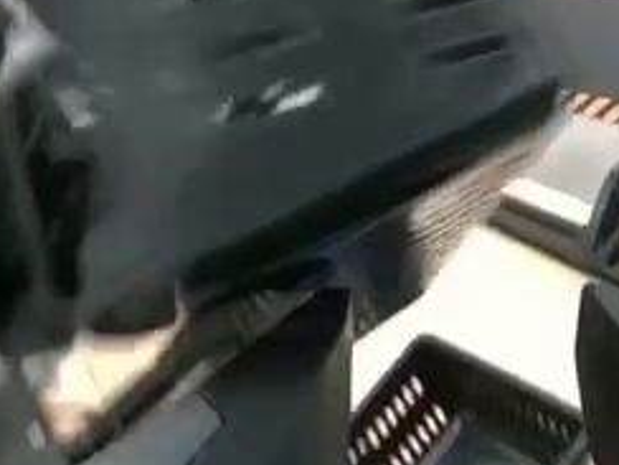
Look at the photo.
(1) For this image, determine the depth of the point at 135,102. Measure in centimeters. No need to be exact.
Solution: 9 cm
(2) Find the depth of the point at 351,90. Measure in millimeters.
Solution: 89 mm
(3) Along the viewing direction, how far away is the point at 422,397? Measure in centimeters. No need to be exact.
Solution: 43 cm
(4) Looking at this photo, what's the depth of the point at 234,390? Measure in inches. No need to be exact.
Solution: 3 in
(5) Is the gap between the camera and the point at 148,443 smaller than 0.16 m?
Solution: yes
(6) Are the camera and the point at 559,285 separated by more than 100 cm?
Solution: no
